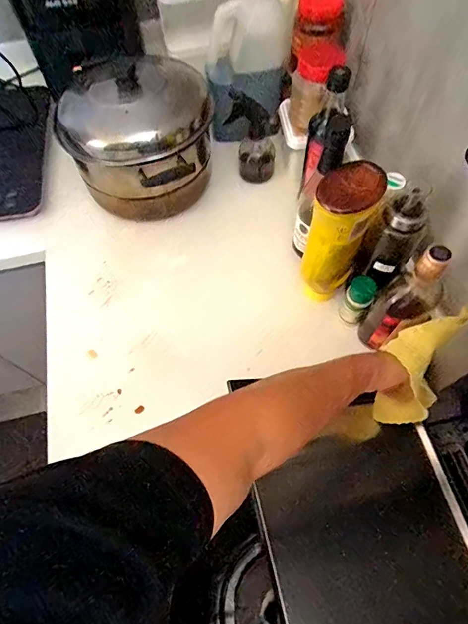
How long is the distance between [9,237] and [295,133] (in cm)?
55.3

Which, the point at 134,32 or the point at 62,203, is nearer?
the point at 62,203

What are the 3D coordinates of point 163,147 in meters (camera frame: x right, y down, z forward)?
(-0.108, -0.253, 0.606)

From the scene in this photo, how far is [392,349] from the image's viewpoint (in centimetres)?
48.2

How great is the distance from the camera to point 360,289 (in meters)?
0.572

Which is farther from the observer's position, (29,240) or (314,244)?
(29,240)

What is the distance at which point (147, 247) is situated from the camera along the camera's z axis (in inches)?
32.80

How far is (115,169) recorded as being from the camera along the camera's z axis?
0.622 meters

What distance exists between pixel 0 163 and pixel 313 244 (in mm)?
866

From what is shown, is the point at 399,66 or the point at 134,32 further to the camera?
the point at 134,32

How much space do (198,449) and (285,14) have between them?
797 millimetres

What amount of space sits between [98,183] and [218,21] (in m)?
0.362

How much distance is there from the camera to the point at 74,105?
2.173 feet

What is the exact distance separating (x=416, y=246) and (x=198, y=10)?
26.20 inches

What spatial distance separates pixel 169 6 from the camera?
769mm

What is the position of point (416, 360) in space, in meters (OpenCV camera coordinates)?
(0.215, 0.057, 0.465)

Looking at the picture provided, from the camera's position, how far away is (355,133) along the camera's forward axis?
2.437 feet

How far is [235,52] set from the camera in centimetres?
73.4

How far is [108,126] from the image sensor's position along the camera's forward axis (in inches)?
25.55

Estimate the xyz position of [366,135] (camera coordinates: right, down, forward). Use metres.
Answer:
(0.244, -0.325, 0.726)

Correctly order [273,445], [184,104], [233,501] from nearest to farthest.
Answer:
[233,501] → [273,445] → [184,104]

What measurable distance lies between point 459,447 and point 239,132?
652 mm

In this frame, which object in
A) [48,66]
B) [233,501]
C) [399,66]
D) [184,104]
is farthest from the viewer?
[48,66]
